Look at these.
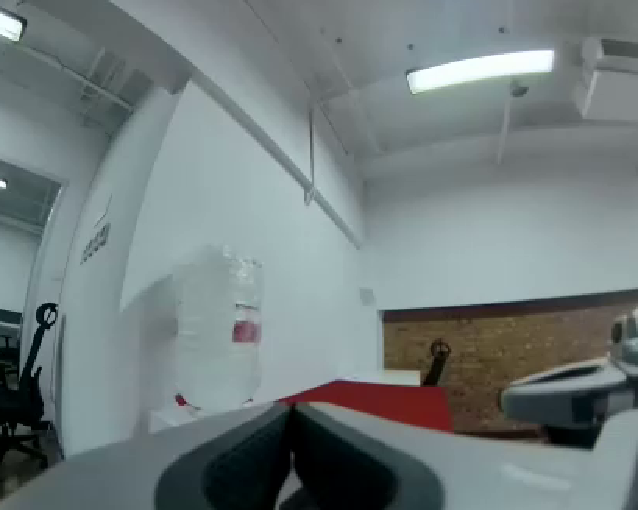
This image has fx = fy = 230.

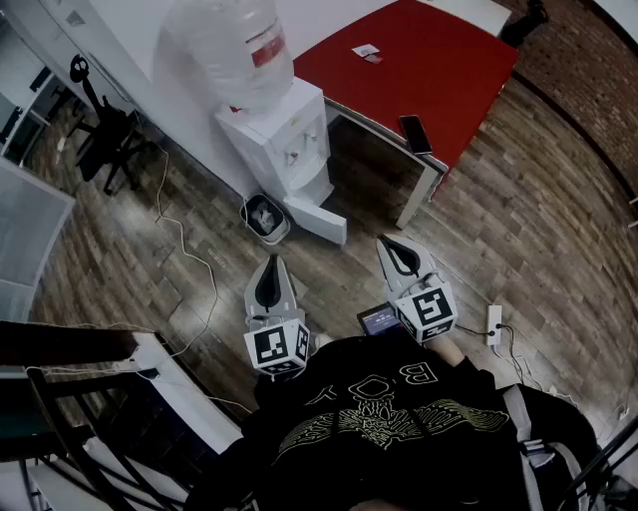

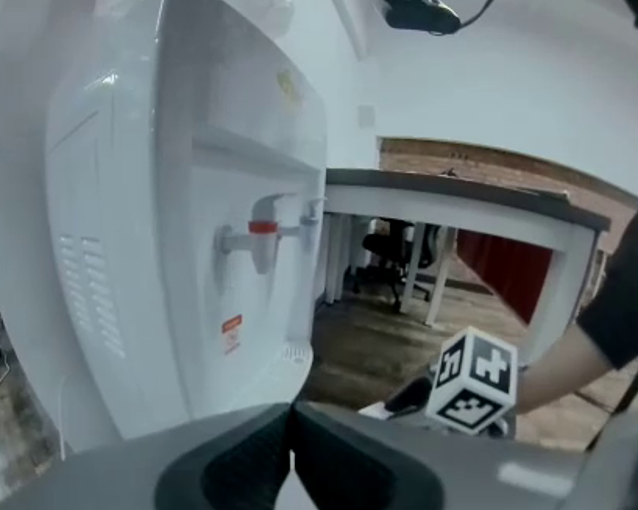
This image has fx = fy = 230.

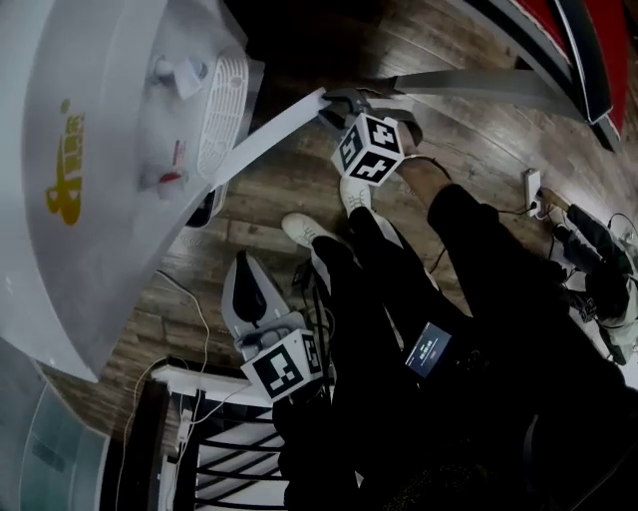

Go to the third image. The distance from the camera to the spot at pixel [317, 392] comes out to 0.82 meters.
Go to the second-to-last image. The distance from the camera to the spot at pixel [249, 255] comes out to 0.25 meters.
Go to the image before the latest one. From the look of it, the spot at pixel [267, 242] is 0.19 meters from the camera.
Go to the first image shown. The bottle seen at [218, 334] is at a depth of 0.50 meters.
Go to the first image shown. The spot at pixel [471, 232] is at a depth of 2.26 meters.
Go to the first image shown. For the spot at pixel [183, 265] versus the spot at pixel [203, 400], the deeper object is the spot at pixel [183, 265].
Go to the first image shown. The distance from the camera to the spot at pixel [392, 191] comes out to 2.75 meters.
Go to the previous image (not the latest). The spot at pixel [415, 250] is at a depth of 1.63 meters.
